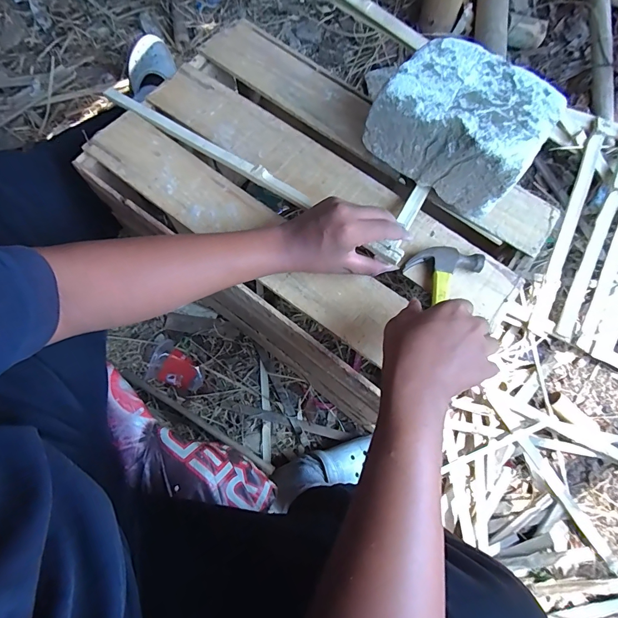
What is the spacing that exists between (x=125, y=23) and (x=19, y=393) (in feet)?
3.399

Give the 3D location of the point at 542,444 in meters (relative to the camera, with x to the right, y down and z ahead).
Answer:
(0.458, 0.266, 0.740)

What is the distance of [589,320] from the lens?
80.5cm

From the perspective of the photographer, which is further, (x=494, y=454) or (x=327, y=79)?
(x=494, y=454)

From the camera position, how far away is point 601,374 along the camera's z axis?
2.600 feet

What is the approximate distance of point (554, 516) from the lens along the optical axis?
720mm

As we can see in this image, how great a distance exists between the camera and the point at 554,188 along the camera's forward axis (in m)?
0.882

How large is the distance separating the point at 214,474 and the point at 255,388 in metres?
0.266

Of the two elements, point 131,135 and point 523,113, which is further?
point 131,135

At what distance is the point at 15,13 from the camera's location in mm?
973

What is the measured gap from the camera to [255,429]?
0.773 meters

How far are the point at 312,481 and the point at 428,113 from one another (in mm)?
554

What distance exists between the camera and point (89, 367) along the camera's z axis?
50.0cm

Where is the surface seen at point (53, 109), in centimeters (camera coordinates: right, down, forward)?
(-60.6, -47.3, 89.6)

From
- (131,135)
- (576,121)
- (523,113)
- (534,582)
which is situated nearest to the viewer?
(523,113)

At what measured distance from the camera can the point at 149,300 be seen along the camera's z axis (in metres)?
0.394

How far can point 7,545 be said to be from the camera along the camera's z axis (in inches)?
8.94

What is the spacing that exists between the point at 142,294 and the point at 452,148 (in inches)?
15.09

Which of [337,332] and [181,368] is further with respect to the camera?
[181,368]

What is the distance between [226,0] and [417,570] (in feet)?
4.188

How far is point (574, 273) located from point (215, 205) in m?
0.765

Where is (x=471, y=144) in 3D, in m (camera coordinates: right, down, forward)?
(0.182, -0.185, 0.425)

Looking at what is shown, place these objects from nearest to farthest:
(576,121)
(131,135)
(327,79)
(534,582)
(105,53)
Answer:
(131,135) < (327,79) < (534,582) < (576,121) < (105,53)
